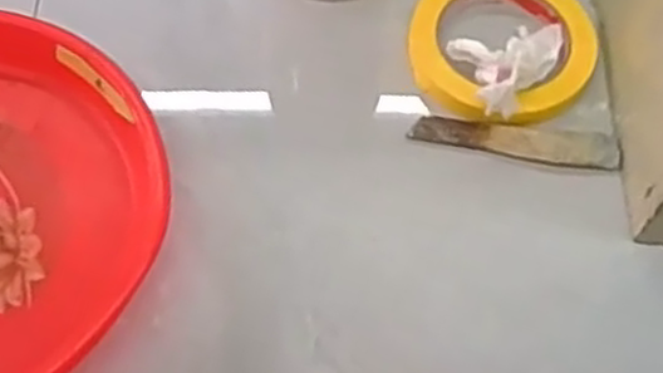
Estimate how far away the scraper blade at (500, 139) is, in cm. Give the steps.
Edge pixels: (408, 132), (619, 154)
True span ≈ 12.3 cm
Span in the image = √((619 - 408)² + (154 - 132)²) = 212 px
Focal length ≈ 930 px
Distance = focal length × true span / span in the image = 930 × 12.3 / 212 = 54.0 cm
